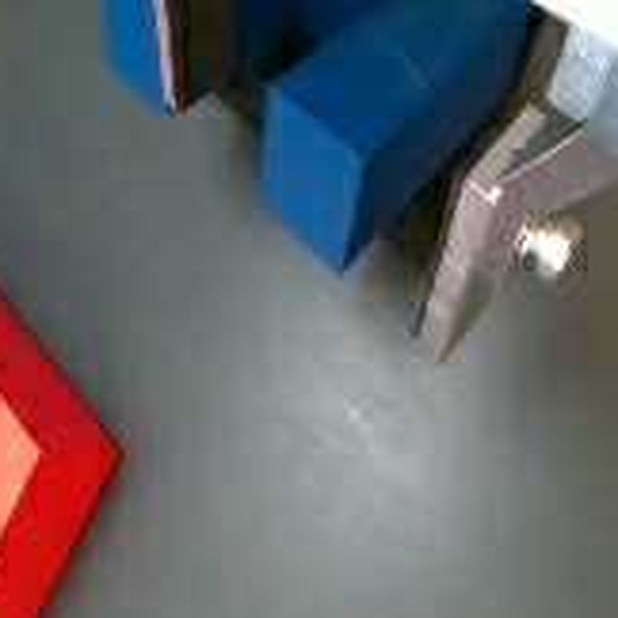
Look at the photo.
<question>From the camera, how far is the surface at (383, 177)? Roughly is fine.</question>
<answer>156 mm.</answer>
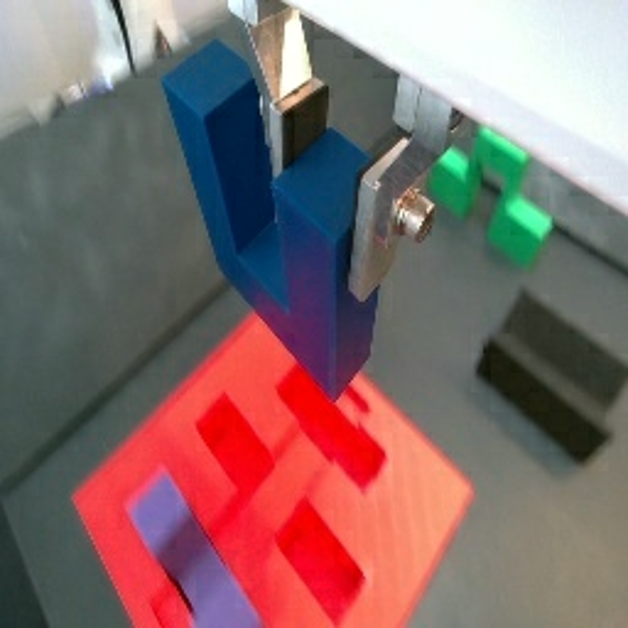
<question>From the camera, how far is the surface at (609, 290)? Roughly is fine.</question>
<answer>474 mm.</answer>
